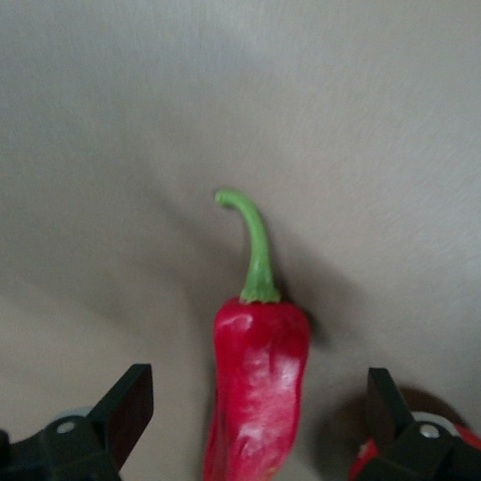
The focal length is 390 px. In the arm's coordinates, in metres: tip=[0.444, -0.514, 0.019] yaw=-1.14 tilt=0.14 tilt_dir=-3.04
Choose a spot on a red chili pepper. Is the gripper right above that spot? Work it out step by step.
Red chili pepper: at (259, 385)
Going straight down, the gripper lands at: (260, 391)
Gap right in the picture ≈ 0.002 m
Gap up in the picture ≈ 0.012 m
Picture right, in the arm's axes = (cos(yaw), sin(yaw)) = (cos(-1.14), sin(-1.14)) = (0.418, -0.909)
Picture up, in the arm's axes = (-sin(yaw), cos(yaw)) = (0.909, 0.418)
Move = gap right × picture right + gap up × picture up = 0.002 × (0.418, -0.909) + 0.012 × (0.909, 0.418) = (0.012, 0.003) m
New position = tip + move = (0.444, -0.514) + (0.012, 0.003) = (0.456, -0.511) m
Length of the move = √(0.012² + 0.003²) = 0.012 m
Lined up (within 0.02 m)? 0.012 < 0.02, so yes
